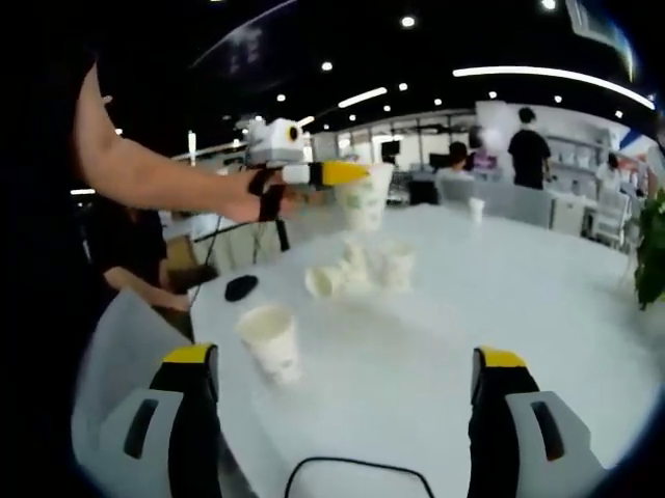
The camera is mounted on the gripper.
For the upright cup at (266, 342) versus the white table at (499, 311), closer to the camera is the upright cup.
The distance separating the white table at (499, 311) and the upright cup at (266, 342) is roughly 14.9 in.
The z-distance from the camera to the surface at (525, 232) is 25.1 in.
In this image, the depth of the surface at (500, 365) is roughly 2.8 in.
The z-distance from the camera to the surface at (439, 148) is 190.0 in.
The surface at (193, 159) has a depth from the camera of 180.3 in.
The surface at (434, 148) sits 192.4 in from the camera.
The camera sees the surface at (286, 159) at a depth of 11.1 in.
